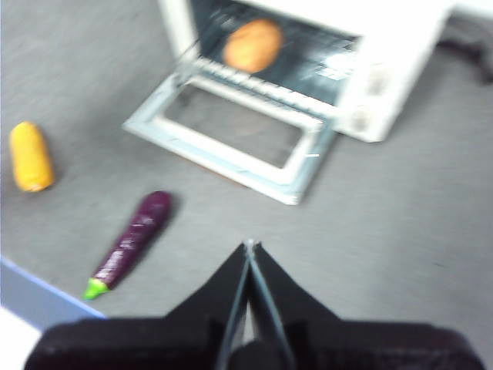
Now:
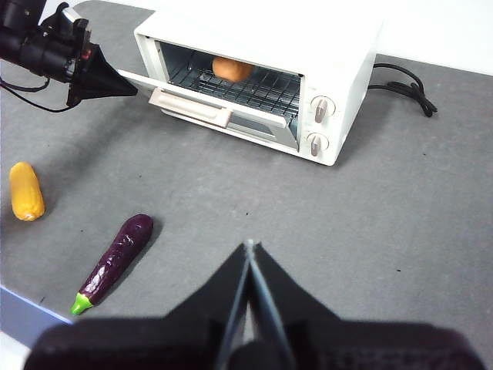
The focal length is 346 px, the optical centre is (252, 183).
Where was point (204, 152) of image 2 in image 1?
[228, 118]
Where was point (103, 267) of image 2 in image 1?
[117, 250]
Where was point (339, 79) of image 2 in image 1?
[406, 45]
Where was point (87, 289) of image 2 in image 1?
[100, 274]
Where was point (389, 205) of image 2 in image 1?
[438, 191]
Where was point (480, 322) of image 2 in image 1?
out of view
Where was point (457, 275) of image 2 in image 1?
out of view
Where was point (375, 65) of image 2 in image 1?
hidden
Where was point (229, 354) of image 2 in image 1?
on the gripper
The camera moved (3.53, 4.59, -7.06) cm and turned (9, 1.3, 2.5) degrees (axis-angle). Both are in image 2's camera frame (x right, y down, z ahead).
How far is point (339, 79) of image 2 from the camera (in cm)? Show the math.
Same point in image 1: (406, 45)
Lens distortion: small
Corrected for the turn = (406, 45) rotated by (-9, -1.3, -2.5) degrees = (385, 100)
Disparity in x = 385 - 339 = 46 px
Pixels from centre = 385 - 252 = 133 px
Depth = (focal length * move right - pixels from centre * move ahead) / disparity = (346 * 3.53 - 133 * (-7.06)) / 46 = (1221.38 - (-938.98)) / 46 = 2160.36 / 46 = 47.0 cm
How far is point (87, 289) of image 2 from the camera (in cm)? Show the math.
Same point in image 1: (100, 274)
Lens distortion: small
Corrected for the turn = (100, 274) rotated by (-9, -1.3, -2.5) degrees = (87, 344)
Disparity in y = 344 - 289 = 55 px
Pixels from centre = 344 - 183 = 161 px
Depth = (focal length * move down - pixels from centre * move ahead) / disparity = (346 * 4.59 - 161 * (-7.06)) / 55 = (1588.14 - (-1136.66)) / 55 = 2724.8 / 55 = 49.5 cm
